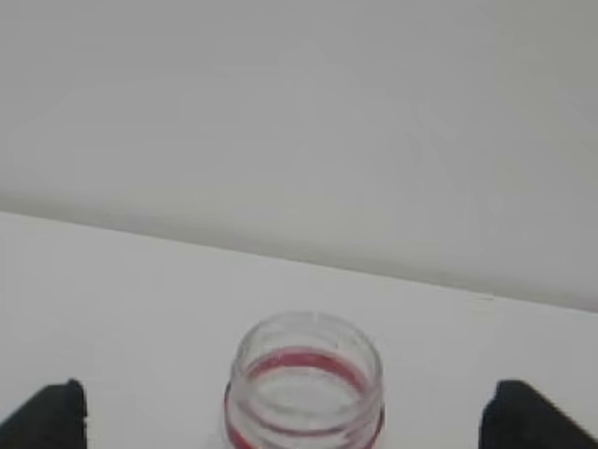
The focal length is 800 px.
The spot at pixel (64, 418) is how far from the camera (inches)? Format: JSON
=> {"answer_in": 4}
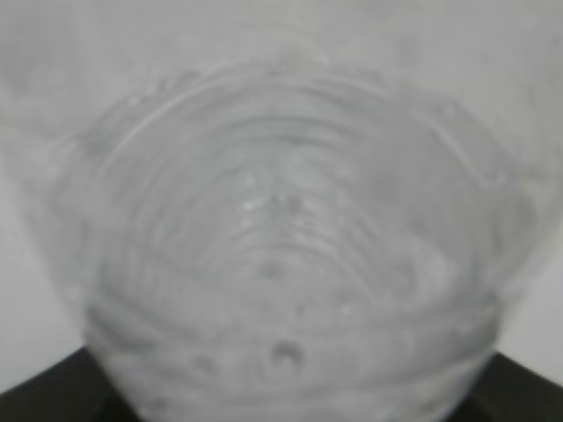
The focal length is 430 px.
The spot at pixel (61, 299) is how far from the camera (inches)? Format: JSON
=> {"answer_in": 11}
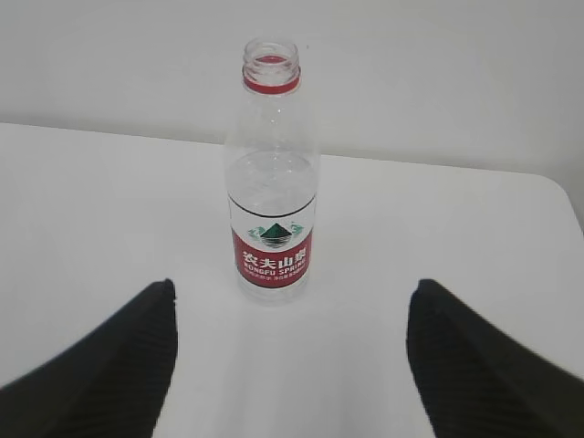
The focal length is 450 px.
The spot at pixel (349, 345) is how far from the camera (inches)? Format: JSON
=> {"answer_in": 14}
